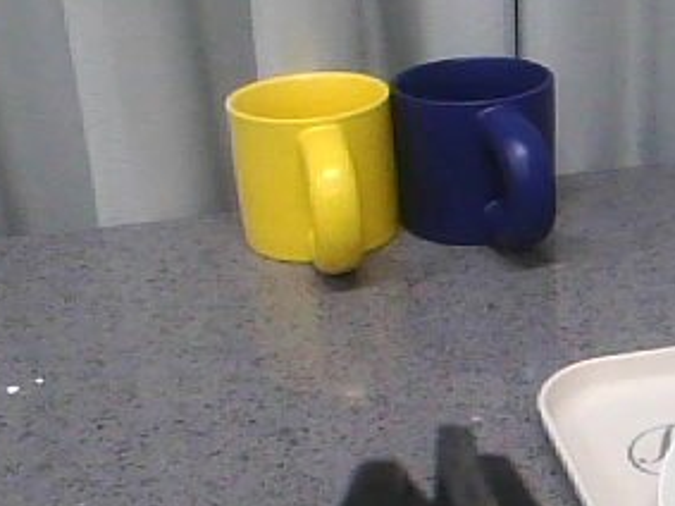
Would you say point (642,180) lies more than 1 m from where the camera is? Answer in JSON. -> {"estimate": false}
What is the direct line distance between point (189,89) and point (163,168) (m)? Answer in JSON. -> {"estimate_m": 0.048}
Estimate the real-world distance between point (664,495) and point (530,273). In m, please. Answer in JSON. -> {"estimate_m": 0.222}
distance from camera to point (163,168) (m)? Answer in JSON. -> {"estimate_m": 0.693}
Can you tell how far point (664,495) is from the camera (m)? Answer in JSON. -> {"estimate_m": 0.378}
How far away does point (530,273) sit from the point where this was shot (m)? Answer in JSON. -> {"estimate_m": 0.589}
